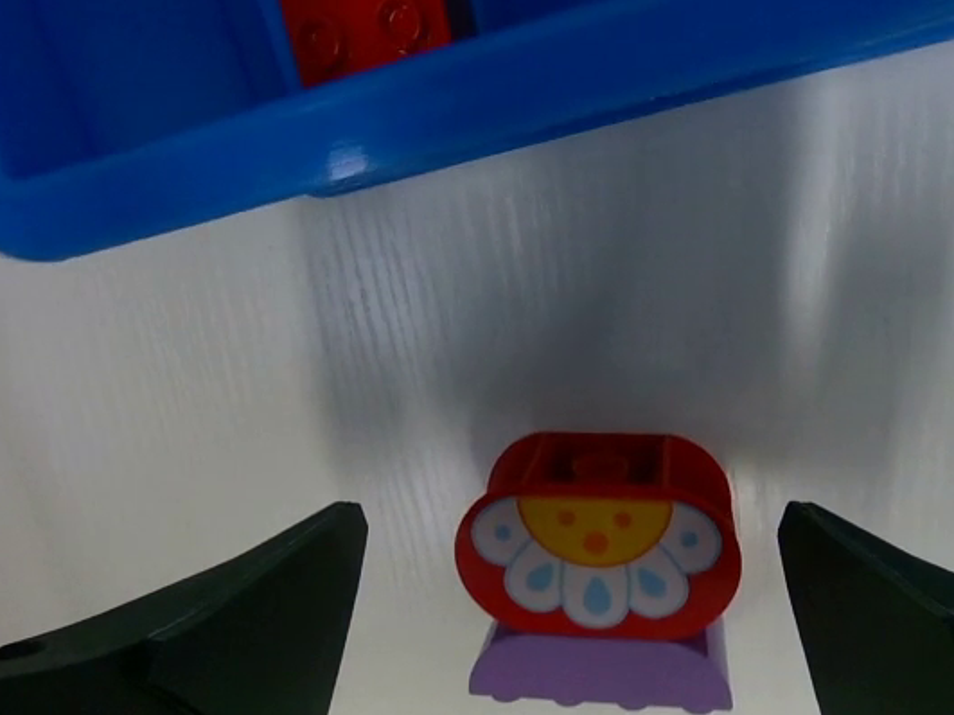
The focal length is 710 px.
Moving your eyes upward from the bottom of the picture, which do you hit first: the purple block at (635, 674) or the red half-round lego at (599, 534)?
the purple block
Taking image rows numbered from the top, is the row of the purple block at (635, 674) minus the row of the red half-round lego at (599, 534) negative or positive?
positive
